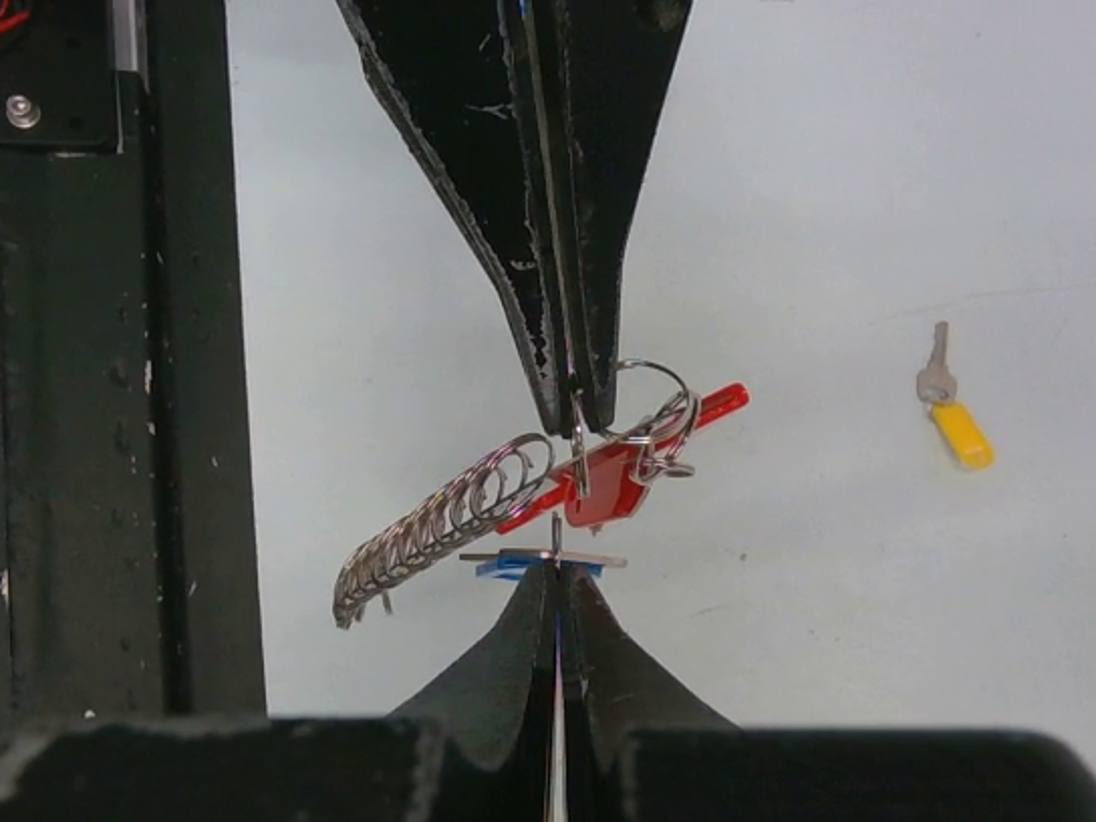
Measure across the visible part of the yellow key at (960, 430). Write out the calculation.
True size ≈ 4.4 cm
Edge pixels: (942, 403), (984, 466)
Apparent size = √((984 − 942)² + (466 − 403)²) = 76 px
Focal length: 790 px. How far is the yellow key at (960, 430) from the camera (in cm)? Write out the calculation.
Depth = focal length × true size ÷ apparent size = 790 × 4.4 ÷ 76 = 45.7 cm
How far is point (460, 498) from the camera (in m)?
0.18
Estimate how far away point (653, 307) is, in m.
0.43
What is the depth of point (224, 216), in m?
0.38
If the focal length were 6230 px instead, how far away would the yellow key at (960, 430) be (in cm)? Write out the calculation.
Depth = focal length × true size ÷ apparent size = 6230 × 4.4 ÷ 76 = 360.7 cm
